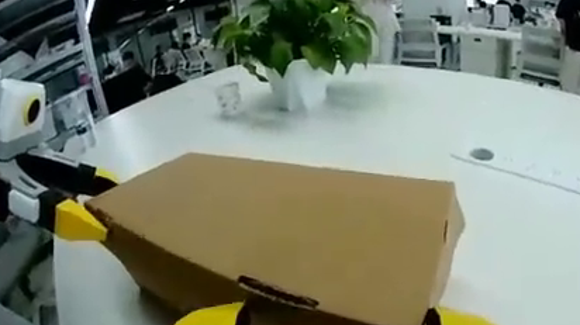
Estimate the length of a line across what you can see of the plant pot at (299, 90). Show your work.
Real size ~ 14.9 cm
Edges: (273, 94), (329, 75)
Apparent size = sqrt((329 - 273)**2 + (94 - 75)**2) = 59 px
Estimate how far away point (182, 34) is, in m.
4.956
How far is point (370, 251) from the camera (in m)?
0.133
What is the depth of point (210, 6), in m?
5.105
